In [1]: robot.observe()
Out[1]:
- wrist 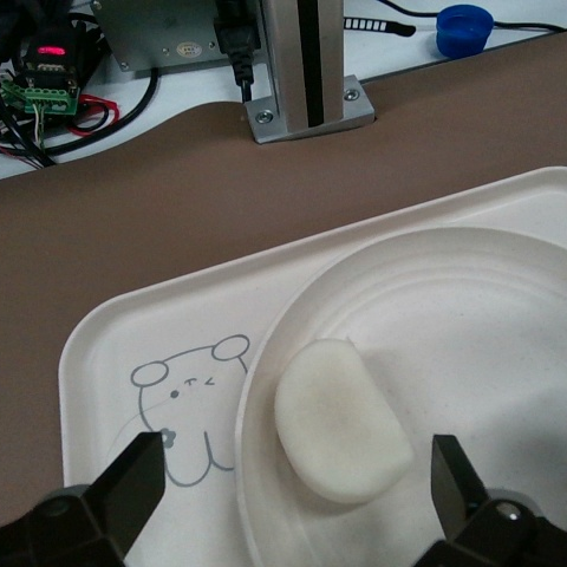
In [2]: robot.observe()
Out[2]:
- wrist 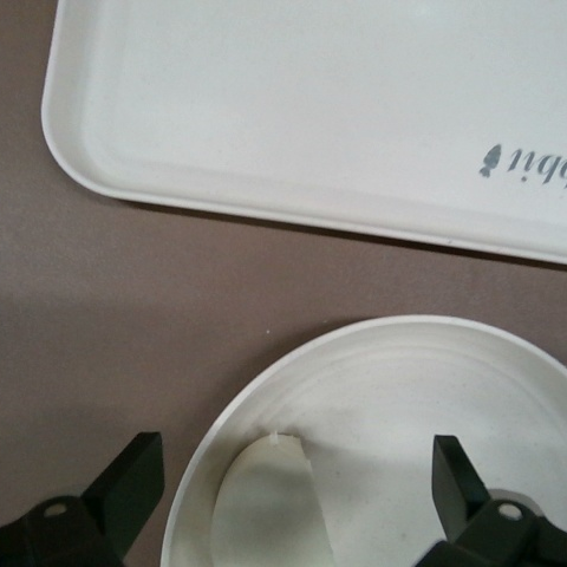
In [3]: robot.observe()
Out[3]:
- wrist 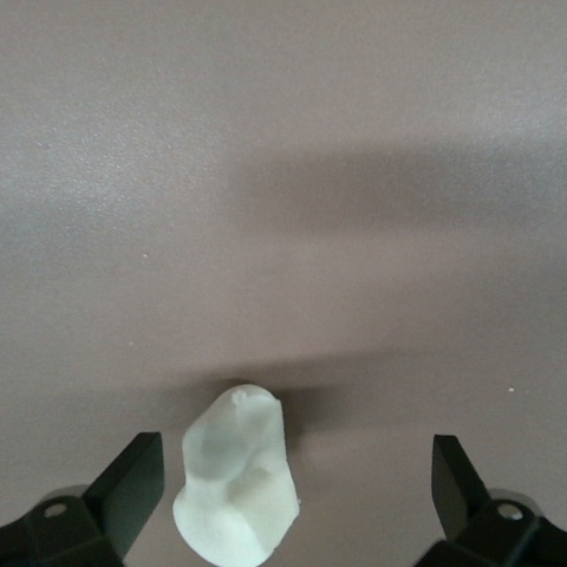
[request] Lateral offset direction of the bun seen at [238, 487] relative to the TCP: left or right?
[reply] left
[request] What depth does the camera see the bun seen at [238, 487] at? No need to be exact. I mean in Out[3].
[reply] 16 centimeters
